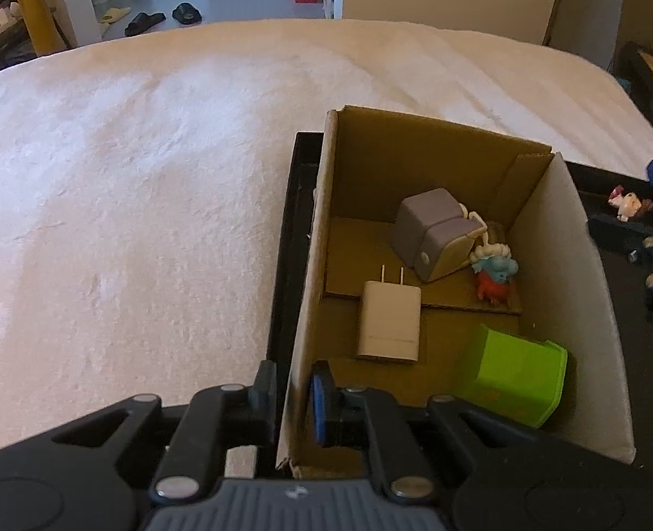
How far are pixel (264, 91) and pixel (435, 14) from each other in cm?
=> 136.7 centimetres
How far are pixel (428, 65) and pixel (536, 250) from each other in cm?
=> 37.2 centimetres
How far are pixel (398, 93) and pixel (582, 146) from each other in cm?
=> 24.7 centimetres
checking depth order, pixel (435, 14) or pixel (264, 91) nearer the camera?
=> Pixel (264, 91)
